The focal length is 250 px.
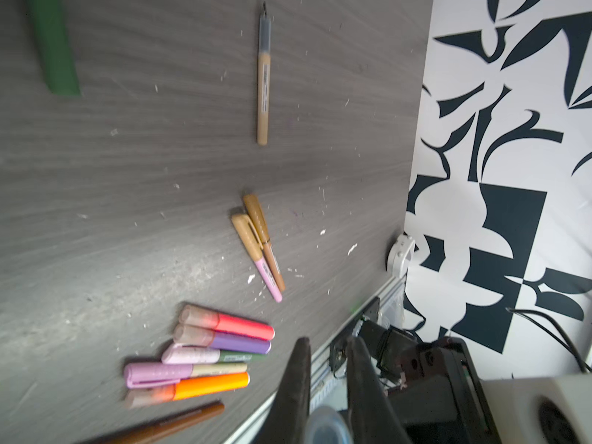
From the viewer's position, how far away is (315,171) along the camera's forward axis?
35.1cm

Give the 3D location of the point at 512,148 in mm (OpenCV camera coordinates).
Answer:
(506, -159, 514)

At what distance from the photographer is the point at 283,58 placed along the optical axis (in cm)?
27.1

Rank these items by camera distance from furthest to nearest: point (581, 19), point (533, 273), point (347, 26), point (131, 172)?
1. point (533, 273)
2. point (581, 19)
3. point (347, 26)
4. point (131, 172)

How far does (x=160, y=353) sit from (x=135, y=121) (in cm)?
19.1

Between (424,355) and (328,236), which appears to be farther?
(328,236)

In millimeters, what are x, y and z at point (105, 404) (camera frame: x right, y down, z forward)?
(-152, 137, 229)

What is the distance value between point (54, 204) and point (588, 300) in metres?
0.870

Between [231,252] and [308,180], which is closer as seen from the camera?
[231,252]

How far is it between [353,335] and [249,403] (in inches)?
9.92

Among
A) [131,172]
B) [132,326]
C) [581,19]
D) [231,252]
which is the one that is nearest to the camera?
[131,172]

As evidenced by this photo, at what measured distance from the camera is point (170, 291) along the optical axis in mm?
244

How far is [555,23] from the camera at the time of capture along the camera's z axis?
422mm

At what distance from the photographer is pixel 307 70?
0.979ft

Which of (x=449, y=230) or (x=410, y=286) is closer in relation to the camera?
(x=449, y=230)

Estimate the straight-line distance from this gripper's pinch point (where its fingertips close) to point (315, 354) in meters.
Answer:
0.405

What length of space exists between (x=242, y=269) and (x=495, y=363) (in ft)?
2.540

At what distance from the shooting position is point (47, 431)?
207mm

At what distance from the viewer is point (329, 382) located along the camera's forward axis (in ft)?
1.671

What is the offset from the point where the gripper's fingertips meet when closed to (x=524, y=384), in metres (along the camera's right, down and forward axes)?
(0.096, 0.025, 0.012)

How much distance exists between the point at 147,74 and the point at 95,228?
0.362 feet

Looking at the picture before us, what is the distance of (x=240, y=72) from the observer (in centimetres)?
24.1

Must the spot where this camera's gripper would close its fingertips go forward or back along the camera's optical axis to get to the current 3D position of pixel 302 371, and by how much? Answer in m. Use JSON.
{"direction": "back", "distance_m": 0.019}

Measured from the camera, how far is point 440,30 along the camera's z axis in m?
0.565

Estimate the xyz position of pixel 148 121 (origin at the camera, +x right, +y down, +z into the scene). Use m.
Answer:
(-0.109, -0.071, 0.201)

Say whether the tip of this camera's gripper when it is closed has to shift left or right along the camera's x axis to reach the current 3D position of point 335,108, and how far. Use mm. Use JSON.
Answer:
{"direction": "right", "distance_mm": 48}

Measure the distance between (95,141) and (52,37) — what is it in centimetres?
5.5
